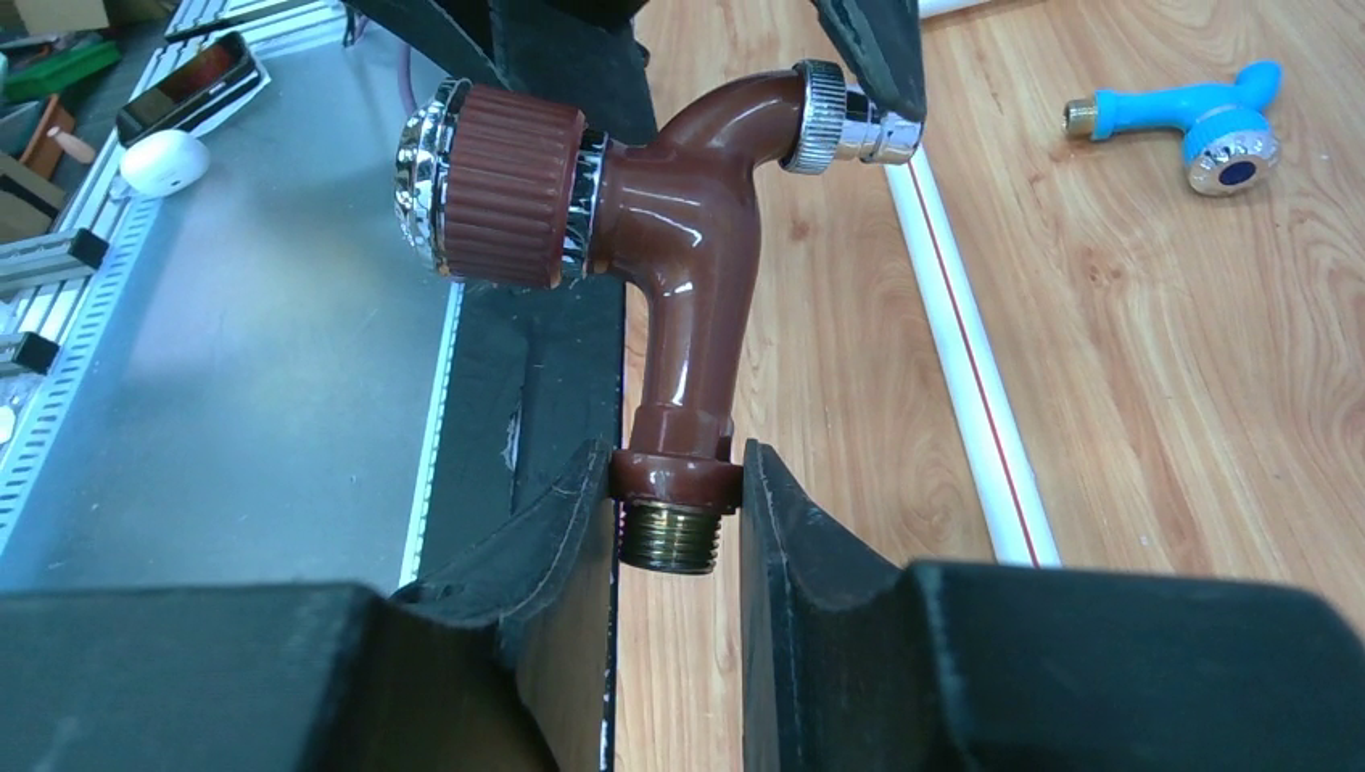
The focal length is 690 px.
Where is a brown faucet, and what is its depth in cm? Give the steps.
Location: (538, 201)
Opposite edges: (400, 153), (746, 321)
Span in the image = sqrt((746 - 400)**2 + (321 - 153)**2) = 385 px
Physical span ~ 7.1 cm
Distance from the camera = focal length * physical span / span in the image = 690 * 7.1 / 385 = 12.7 cm
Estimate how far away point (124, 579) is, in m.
0.450
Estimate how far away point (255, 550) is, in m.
0.432
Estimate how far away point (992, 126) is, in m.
0.435
